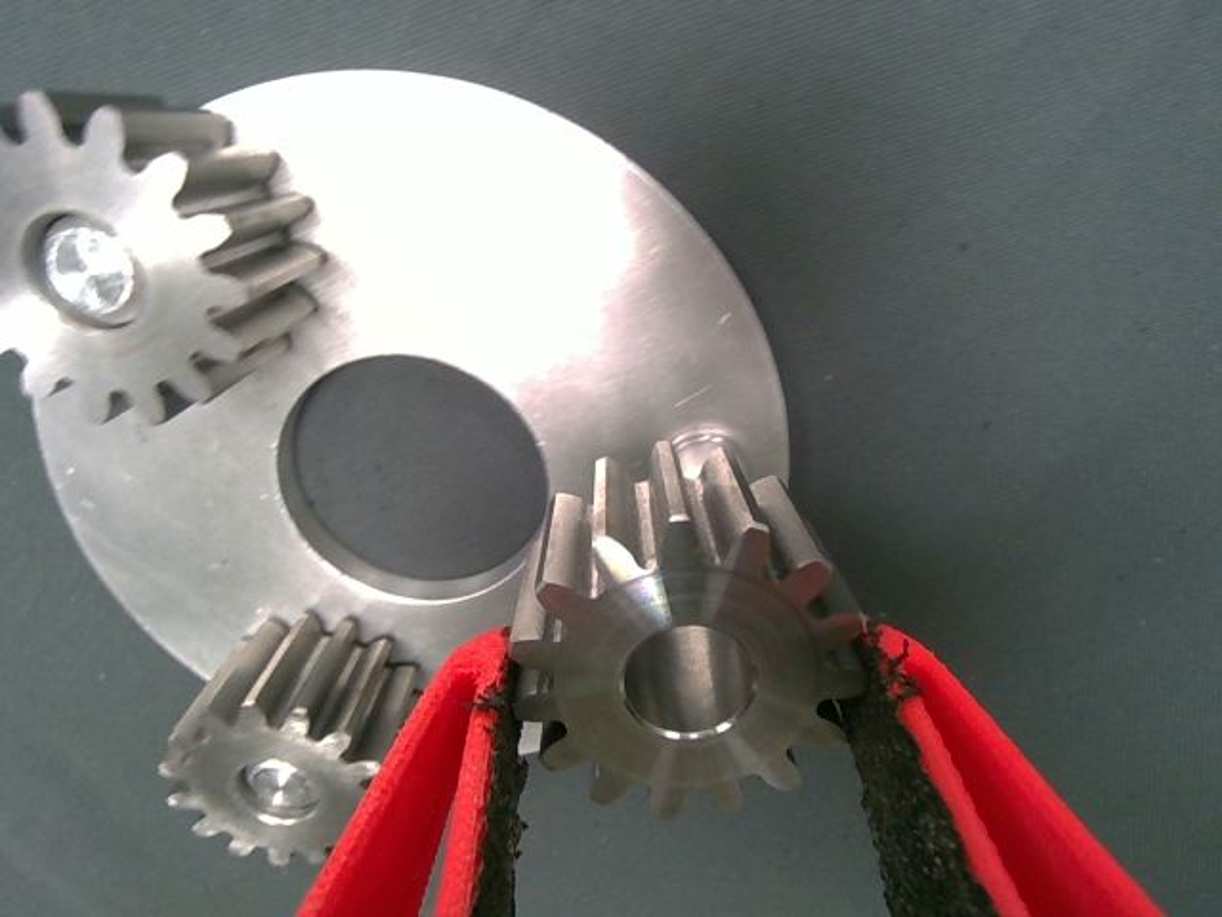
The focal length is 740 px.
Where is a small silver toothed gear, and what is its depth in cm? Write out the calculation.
Position in the image: (277, 749)
Edges: (228, 831), (352, 619)
Size in the image = √((352 − 228)² + (831 − 619)²) = 246 px
True size ≈ 4.4 cm
Depth = focal length × true size / size in the image = 740 × 4.4 / 246 = 13.2 cm
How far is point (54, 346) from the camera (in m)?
0.097
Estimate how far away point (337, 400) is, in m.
0.136
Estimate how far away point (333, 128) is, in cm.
11.0
